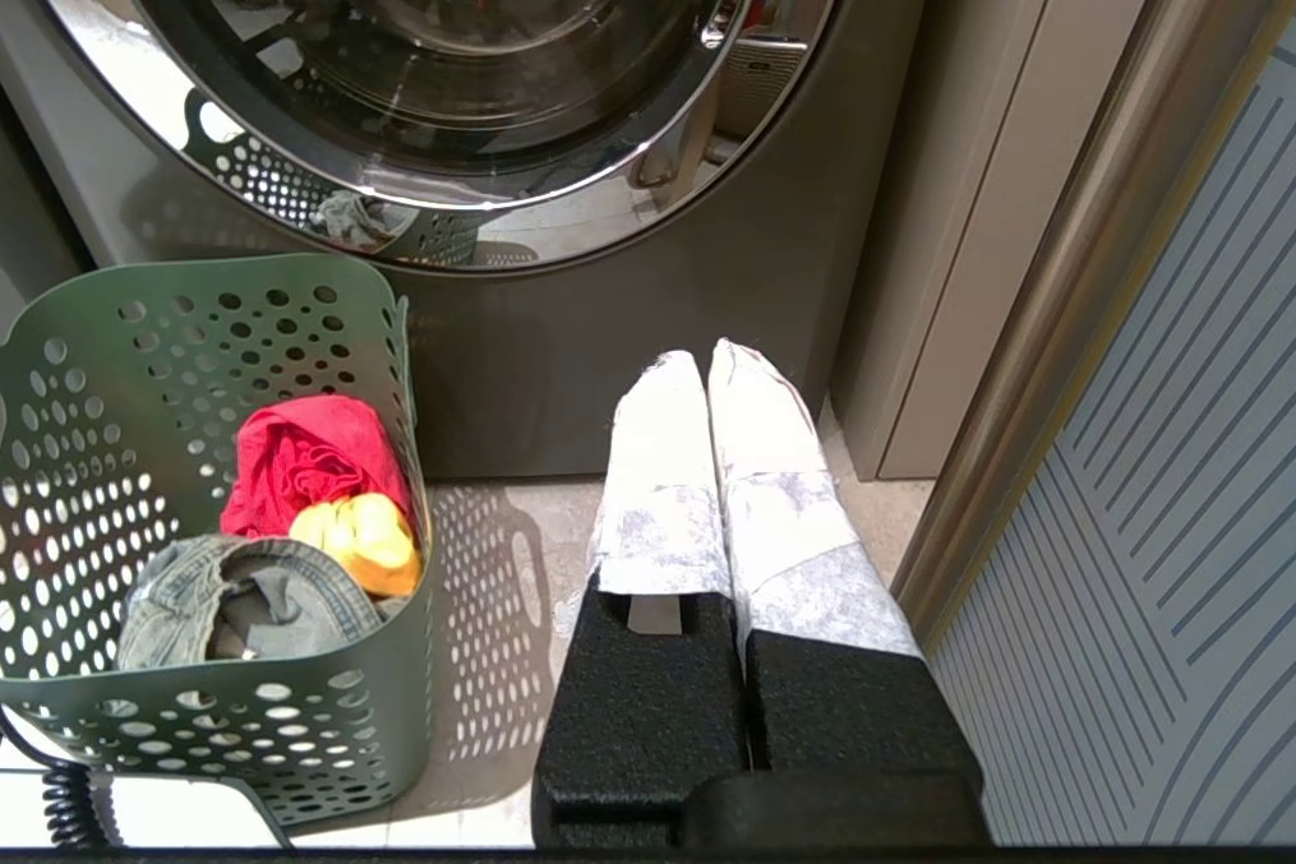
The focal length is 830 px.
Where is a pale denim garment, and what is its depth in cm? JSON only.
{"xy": [239, 597], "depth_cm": 60.4}
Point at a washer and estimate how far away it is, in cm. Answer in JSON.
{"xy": [567, 125], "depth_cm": 60.4}
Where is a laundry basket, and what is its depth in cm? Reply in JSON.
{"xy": [153, 349], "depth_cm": 67.8}
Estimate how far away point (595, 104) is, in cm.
59.5
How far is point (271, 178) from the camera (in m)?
0.61
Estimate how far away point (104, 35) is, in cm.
53.4
